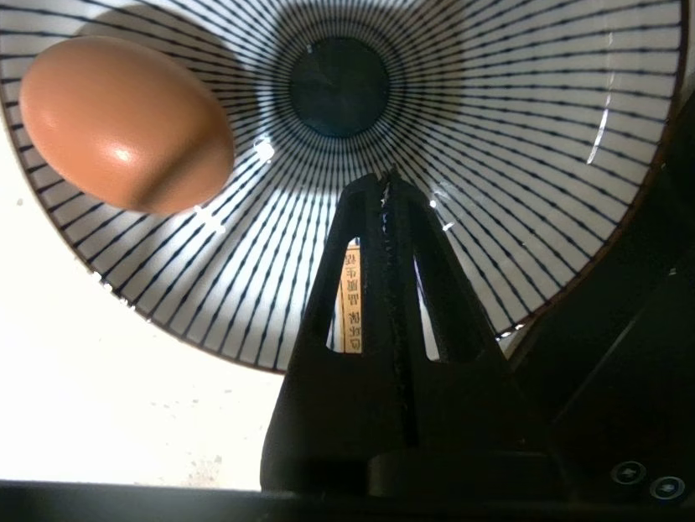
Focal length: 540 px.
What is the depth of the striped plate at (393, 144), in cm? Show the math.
True size ~ 18.0 cm
Edges: (14, 144), (661, 144)
Size in pixels = 661 - 14 = 647 px
Distance from the camera = focal length * true size / size in pixels = 540 * 18.0 / 647 = 15.0 cm
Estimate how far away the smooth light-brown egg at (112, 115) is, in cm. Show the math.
True size ~ 5.7 cm
Edges: (32, 64), (223, 186)
Size in pixels = sqrt((223 - 32)**2 + (186 - 64)**2) = 227 px
Distance from the camera = focal length * true size / size in pixels = 540 * 5.7 / 227 = 13.6 cm
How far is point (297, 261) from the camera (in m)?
0.178
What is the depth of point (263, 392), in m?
0.218
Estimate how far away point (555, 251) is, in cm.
16.3
